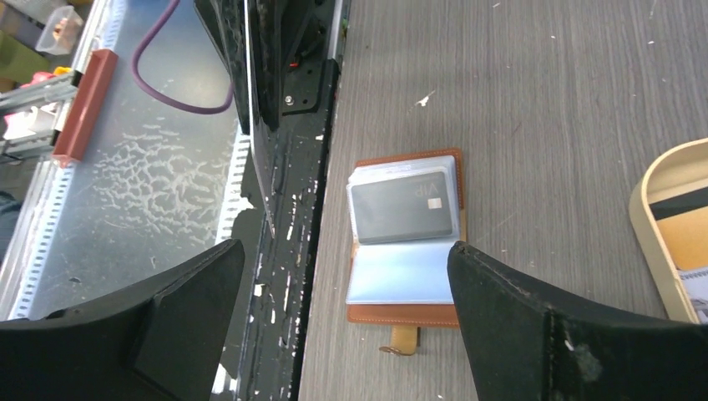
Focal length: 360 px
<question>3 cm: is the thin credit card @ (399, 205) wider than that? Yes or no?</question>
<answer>yes</answer>
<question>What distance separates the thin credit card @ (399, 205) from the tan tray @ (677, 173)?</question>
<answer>19.7 cm</answer>
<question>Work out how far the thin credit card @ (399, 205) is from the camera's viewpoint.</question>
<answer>31.9 cm</answer>
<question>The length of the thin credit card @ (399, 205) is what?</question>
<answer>8.5 cm</answer>
